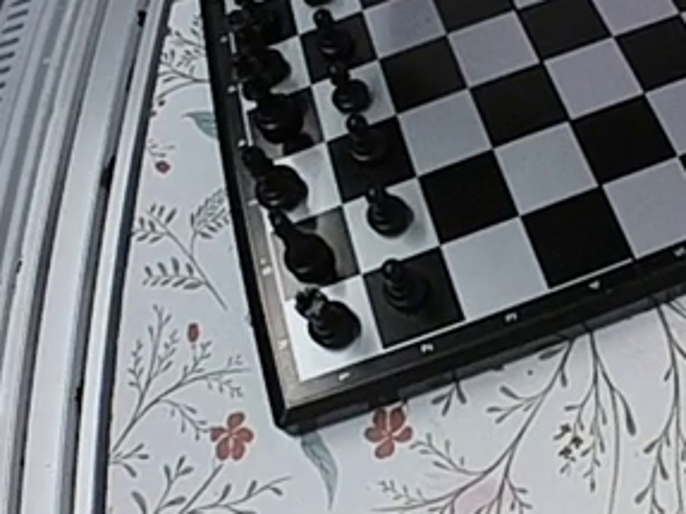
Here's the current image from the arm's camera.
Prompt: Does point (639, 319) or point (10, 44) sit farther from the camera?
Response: point (10, 44)

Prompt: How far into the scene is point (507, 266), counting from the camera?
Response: about 0.289 meters

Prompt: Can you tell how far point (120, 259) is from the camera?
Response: about 0.365 meters

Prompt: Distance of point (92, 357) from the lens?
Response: about 0.349 meters

